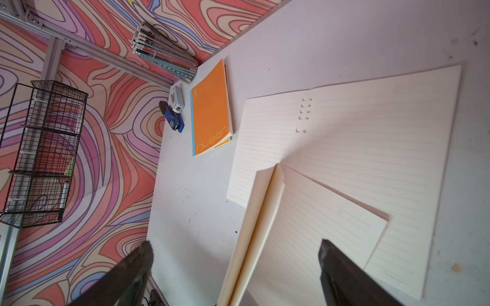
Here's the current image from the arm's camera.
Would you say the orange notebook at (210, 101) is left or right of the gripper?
Left, that's it.
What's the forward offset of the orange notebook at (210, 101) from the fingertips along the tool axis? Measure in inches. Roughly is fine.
16 in forward.
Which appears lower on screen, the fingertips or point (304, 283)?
In the 2D image, point (304, 283) appears lower than the fingertips.
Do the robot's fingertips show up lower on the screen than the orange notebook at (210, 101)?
Yes.
